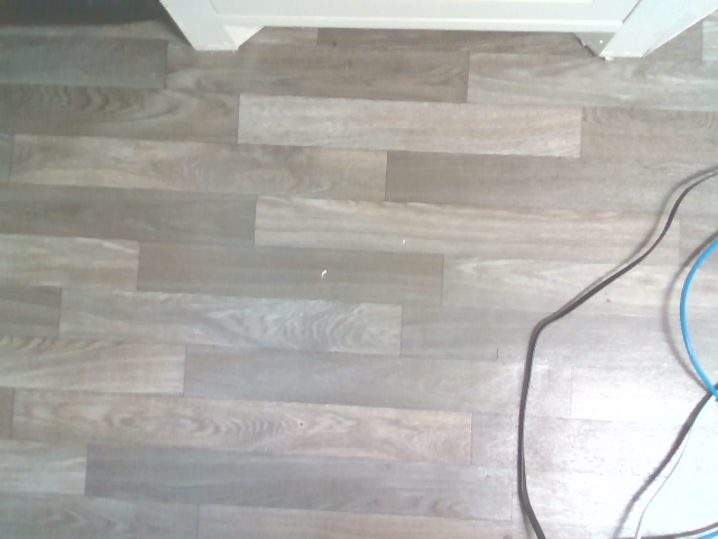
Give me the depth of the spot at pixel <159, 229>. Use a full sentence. The spot at pixel <159, 229> sits 0.895m from the camera.
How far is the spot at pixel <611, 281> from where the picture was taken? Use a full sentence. The range from the camera to the spot at pixel <611, 281> is 0.874m.
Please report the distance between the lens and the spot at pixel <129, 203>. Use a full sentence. In camera coordinates, the spot at pixel <129, 203> has a depth of 0.897m.
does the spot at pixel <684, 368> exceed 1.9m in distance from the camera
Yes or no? no
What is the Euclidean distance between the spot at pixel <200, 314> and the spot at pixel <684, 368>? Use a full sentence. The Euclidean distance from the spot at pixel <200, 314> to the spot at pixel <684, 368> measures 0.623m.
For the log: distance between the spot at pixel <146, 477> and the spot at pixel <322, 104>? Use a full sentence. The real-world distance between the spot at pixel <146, 477> and the spot at pixel <322, 104> is approximately 0.535m.
